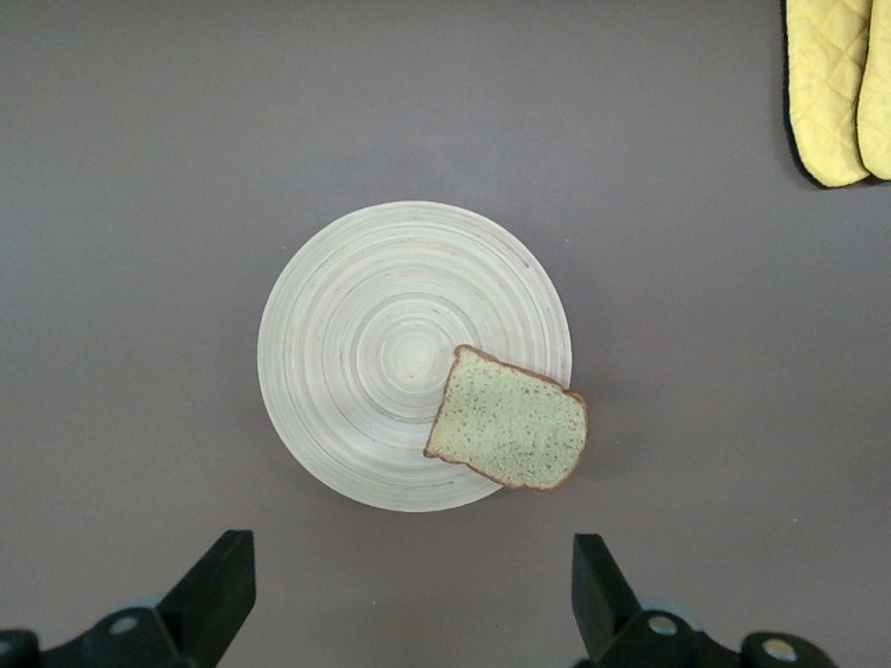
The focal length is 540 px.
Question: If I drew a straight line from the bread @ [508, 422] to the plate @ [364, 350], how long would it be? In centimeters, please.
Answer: I get 16.0 centimetres.

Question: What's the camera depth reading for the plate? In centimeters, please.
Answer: Roughly 54.1 centimetres.

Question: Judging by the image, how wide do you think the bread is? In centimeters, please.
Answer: 14.0 centimetres or so.

